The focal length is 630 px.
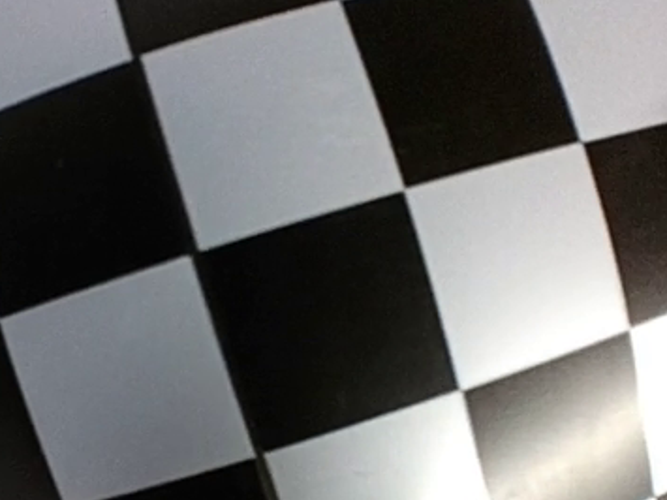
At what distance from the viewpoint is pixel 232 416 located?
0.296 ft

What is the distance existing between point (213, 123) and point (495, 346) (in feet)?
0.179

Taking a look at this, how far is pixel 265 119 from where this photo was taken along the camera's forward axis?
9.3 centimetres

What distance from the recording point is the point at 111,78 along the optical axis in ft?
0.296

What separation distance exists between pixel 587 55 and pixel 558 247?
3.3cm

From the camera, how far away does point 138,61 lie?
91 mm

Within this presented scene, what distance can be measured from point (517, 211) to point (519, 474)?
4.2 centimetres

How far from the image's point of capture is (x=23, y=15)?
8.9cm

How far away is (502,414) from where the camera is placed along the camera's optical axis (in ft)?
0.312

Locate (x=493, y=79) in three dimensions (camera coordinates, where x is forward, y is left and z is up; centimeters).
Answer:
(9.7, -2.6, 2.7)

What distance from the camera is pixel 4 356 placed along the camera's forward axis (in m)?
0.086

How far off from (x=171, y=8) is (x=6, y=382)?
2.49 inches

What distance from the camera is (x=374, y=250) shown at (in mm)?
94

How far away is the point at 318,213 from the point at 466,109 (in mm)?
29

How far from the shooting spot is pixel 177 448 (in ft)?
0.292

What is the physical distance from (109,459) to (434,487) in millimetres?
51

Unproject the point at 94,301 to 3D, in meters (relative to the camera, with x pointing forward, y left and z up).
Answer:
(0.088, 0.035, -0.007)

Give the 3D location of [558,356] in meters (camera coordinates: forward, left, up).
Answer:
(0.096, -0.036, -0.016)
